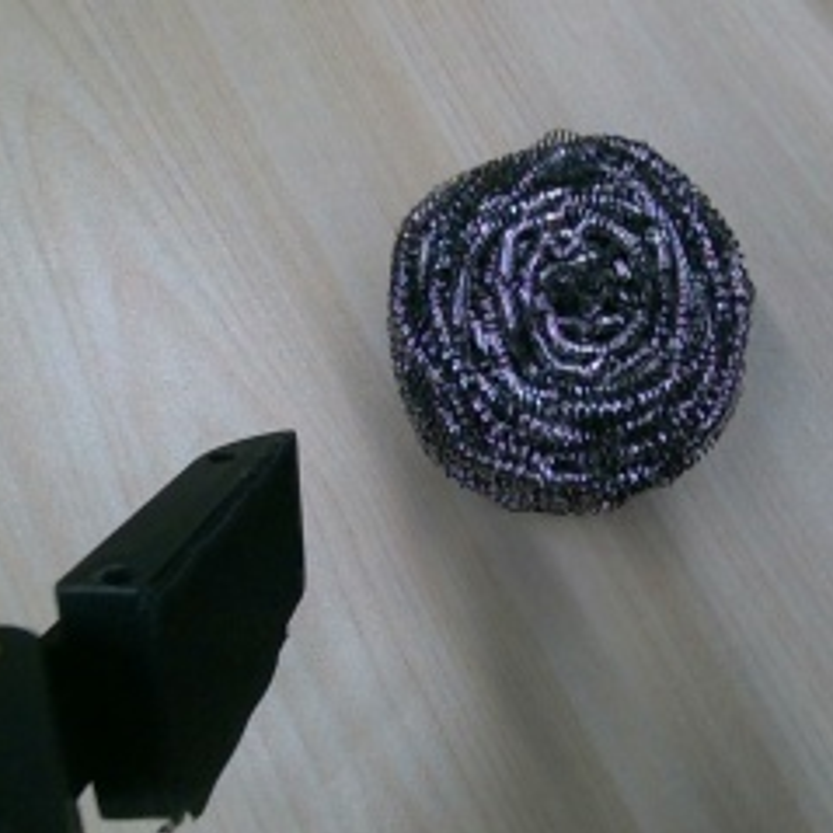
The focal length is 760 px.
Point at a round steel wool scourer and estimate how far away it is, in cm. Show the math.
Position in the image: (569, 291)
Edge pixels: (571, 134), (571, 510)
Apparent size = 510 - 134 = 376 px
True size ~ 5.8 cm
Distance from the camera = focal length * true size / apparent size = 760 * 5.8 / 376 = 11.7 cm
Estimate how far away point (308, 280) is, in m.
0.15
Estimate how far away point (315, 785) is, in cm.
13.9
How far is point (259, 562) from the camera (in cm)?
8.1
